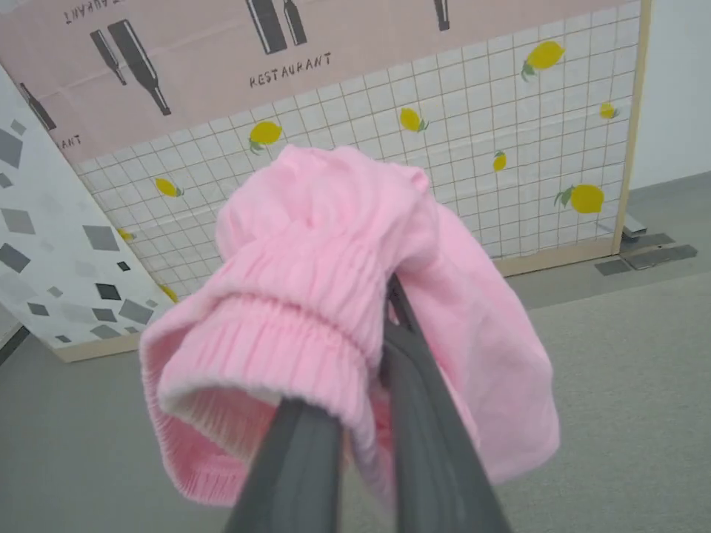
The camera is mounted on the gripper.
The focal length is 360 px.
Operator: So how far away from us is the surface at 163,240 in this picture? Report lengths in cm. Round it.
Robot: 95 centimetres
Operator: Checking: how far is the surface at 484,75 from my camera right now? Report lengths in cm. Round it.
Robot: 72 centimetres
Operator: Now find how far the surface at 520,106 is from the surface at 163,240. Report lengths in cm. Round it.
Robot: 92 centimetres
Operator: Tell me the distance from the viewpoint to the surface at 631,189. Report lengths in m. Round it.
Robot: 1.07 metres
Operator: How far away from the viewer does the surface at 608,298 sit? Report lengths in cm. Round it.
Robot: 46 centimetres
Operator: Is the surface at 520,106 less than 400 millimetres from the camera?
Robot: no
